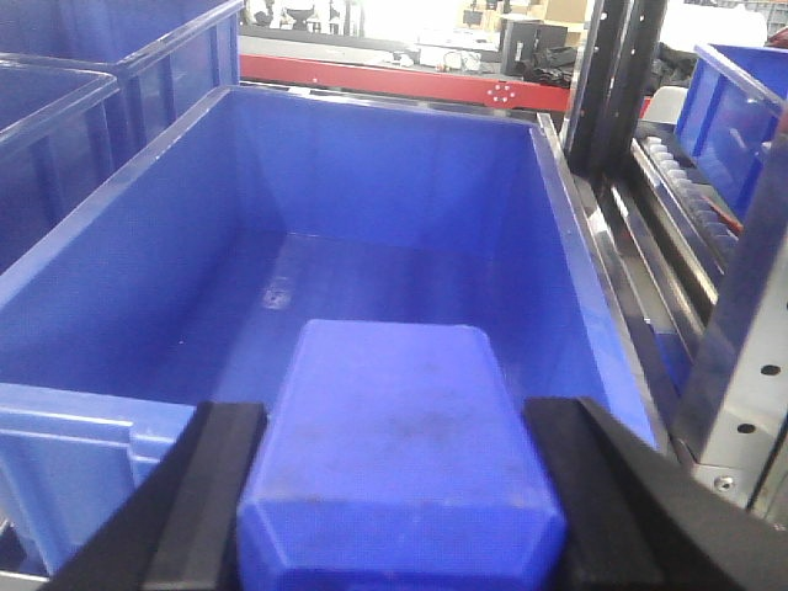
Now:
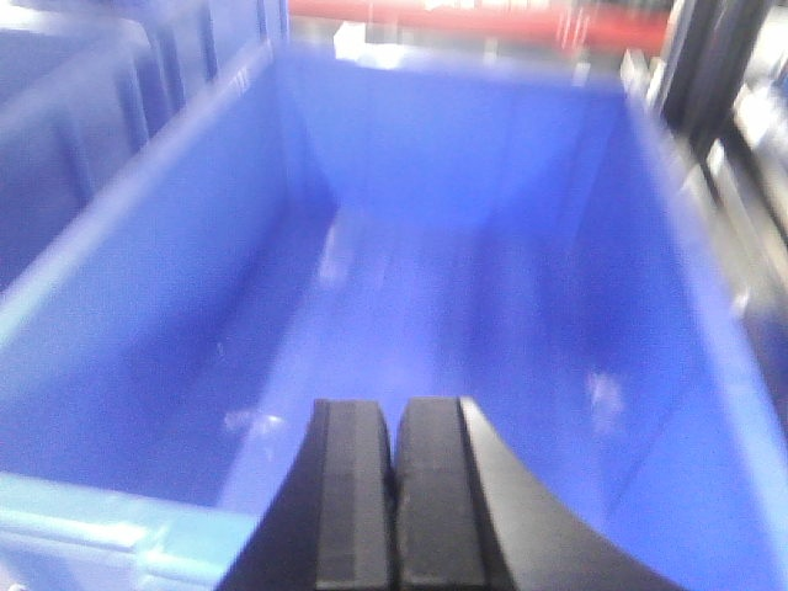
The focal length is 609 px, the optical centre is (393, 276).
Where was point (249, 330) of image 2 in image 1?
[206, 330]
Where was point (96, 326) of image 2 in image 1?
[79, 303]
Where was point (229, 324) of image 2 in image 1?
[188, 325]
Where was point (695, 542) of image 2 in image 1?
hidden
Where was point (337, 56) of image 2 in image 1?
[286, 96]
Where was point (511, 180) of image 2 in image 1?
[438, 204]
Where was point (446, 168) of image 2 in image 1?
[382, 193]
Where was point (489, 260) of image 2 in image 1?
[421, 272]
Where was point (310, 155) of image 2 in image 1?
[262, 183]
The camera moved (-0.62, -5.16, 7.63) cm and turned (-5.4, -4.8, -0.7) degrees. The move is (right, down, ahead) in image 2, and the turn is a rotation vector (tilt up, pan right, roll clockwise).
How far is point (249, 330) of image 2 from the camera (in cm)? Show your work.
Match in image 1: (206, 330)
Lens distortion: small
Without the rotation = (206, 330) rotated by (5.4, 4.8, 0.7) degrees = (261, 270)
Disparity in y = 270 - 330 = -60 px
Pixels from centre = 270 - 276 = -6 px
Depth = (focal length * move down - pixels from centre * move ahead) / disparity = (609 * (-5.16) - (-6) * 7.63) / (-60) = (-3142.44 - (-45.78)) / (-60) = -3096.66 / (-60) = 51.6 cm
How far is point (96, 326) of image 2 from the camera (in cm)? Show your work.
Match in image 1: (79, 303)
Lens distortion: small
Without the rotation = (79, 303) rotated by (5.4, 4.8, 0.7) degrees = (141, 242)
Disparity in y = 242 - 326 = -84 px
Pixels from centre = 242 - 276 = -34 px
Depth = (focal length * move down - pixels from centre * move ahead) / disparity = (609 * (-5.16) - (-34) * 7.63) / (-84) = (-3142.44 - (-259.42)) / (-84) = -2883.02 / (-84) = 34.3 cm
